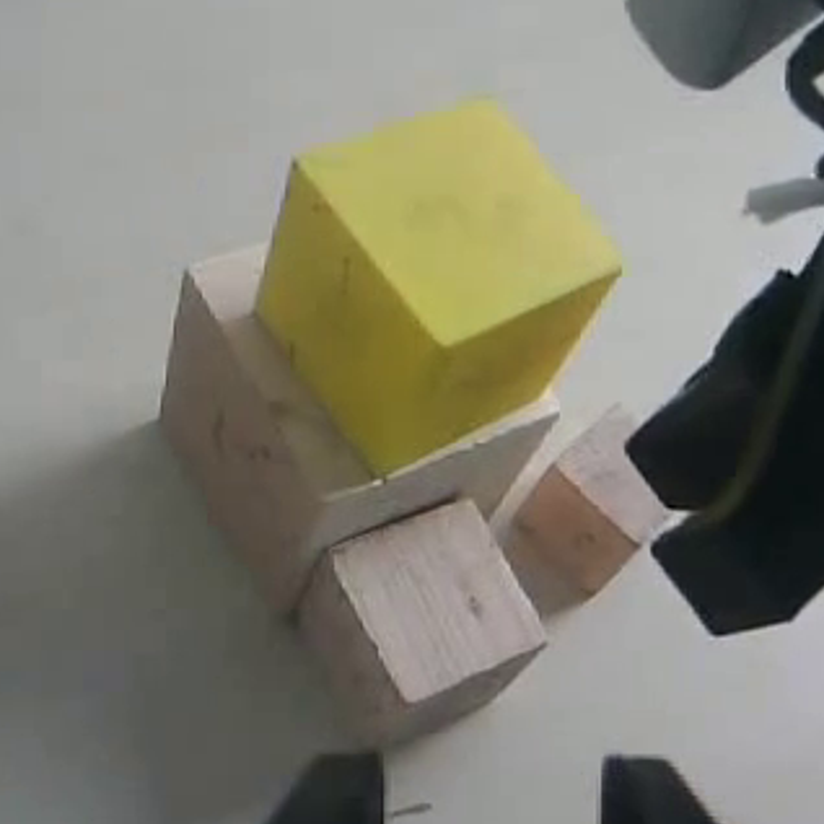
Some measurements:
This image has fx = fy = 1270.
Suppose the gripper picks items starting from the bottom of the frame and working up. Which of the yellow cube at pixel 436,275 or the small cube at pixel 421,625 does it pick first?
Options: the small cube | the yellow cube
=> the small cube
Going from the bottom of the image toward the top, which do you get to later: the small cube at pixel 421,625 or the yellow cube at pixel 436,275?
Options: the small cube | the yellow cube
=> the yellow cube
